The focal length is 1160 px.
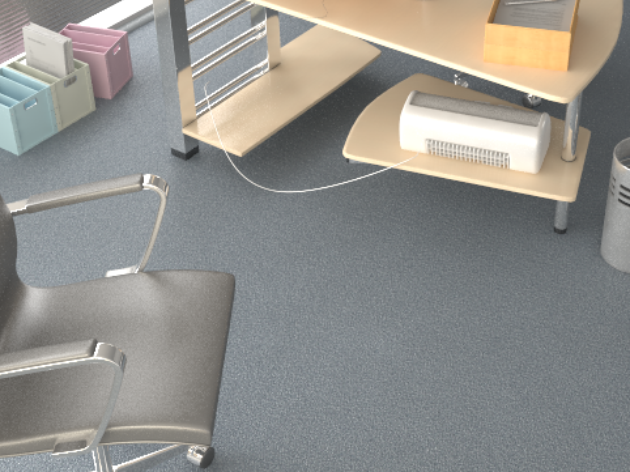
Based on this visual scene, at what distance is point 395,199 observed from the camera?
151 inches

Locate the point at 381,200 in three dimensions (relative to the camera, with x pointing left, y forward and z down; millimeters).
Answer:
(-219, 3828, -117)

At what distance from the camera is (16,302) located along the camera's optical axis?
2717 mm

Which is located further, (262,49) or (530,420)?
(262,49)

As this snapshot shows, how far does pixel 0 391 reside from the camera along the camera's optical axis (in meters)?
2.51

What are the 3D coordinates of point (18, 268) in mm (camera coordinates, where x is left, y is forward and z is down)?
(902, 3617, 97)

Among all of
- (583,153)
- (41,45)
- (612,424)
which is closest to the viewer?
(612,424)

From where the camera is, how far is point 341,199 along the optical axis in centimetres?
384

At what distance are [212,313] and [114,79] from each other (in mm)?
1995

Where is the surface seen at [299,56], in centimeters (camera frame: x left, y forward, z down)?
(6, 432, -67)

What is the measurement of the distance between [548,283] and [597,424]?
1.86 ft

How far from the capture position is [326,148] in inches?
161

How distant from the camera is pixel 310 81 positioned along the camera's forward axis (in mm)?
4178

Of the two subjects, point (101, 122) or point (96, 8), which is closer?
point (101, 122)

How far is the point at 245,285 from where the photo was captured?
352 centimetres

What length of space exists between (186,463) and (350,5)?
1.36 m

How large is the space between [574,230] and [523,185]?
37cm

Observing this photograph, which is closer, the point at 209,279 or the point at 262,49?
the point at 209,279

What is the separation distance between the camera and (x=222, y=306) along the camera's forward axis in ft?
8.65

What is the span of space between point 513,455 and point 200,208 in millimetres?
1392

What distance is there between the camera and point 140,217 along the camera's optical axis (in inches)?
150

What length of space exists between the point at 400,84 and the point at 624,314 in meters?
1.09

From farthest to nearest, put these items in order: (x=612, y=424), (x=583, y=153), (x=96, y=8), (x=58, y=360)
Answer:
(x=96, y=8), (x=583, y=153), (x=612, y=424), (x=58, y=360)
